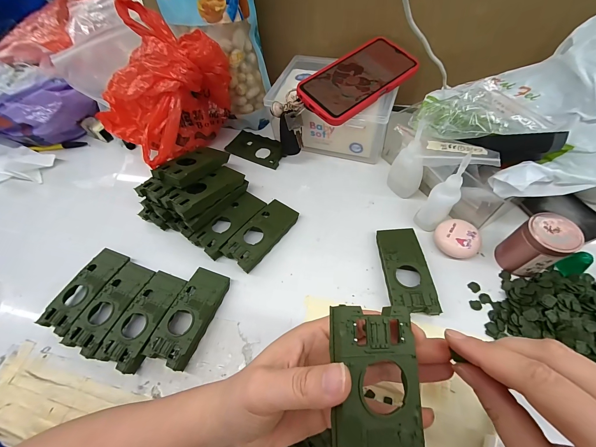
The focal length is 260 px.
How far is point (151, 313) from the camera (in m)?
0.293
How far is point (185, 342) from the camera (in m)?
0.290
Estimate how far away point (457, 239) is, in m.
0.301
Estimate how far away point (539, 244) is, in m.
0.259
